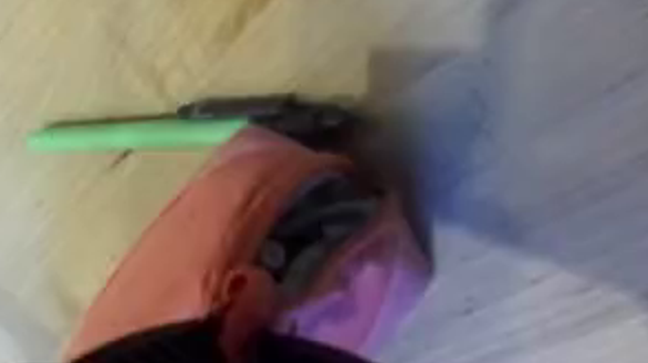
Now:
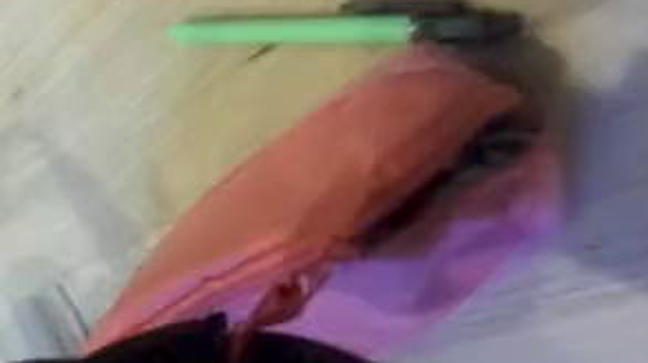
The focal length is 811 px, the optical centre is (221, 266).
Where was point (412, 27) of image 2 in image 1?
[250, 122]
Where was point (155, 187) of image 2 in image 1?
[60, 293]
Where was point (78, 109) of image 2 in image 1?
out of view
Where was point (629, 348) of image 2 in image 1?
out of view
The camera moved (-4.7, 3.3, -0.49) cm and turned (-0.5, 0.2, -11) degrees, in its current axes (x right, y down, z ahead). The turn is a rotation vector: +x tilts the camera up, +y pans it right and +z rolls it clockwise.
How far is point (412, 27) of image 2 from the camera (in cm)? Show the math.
Same point in image 1: (250, 122)
Lens distortion: small
Corrected for the turn = (250, 122) rotated by (0.5, -0.2, 11) degrees = (275, 123)
Disparity in x = 275 - 412 = -137 px
Pixels from centre = 275 - 221 = 54 px
Depth = (focal length · move right - pixels from centre · move ahead) / disparity = (811 · (-4.7) - 54 · (-0.49)) / (-137) = (-3811.7 - (-26.46)) / (-137) = -3785.24 / (-137) = 27.6 cm
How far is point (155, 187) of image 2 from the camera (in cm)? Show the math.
Same point in image 1: (60, 293)
Lens distortion: small
Corrected for the turn = (60, 293) rotated by (0.5, -0.2, 11) degrees = (56, 254)
Disparity in x = 56 - 155 = -99 px
Pixels from centre = 56 - 221 = -165 px
Depth = (focal length · move right - pixels from centre · move ahead) / disparity = (811 · (-4.7) - (-165) · (-0.49)) / (-99) = (-3811.7 - 80.85) / (-99) = -3892.55 / (-99) = 39.3 cm
